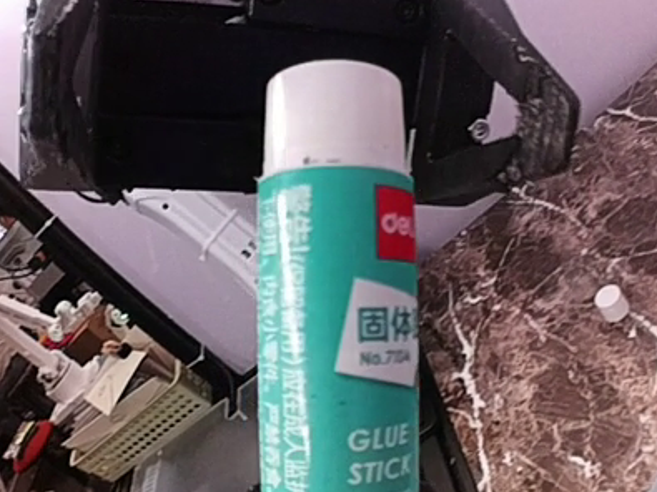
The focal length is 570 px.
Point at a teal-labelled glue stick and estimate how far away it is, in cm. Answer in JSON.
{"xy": [336, 225], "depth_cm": 7.5}
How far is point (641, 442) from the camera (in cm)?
33.9
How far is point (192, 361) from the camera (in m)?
0.780
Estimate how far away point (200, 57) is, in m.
0.150
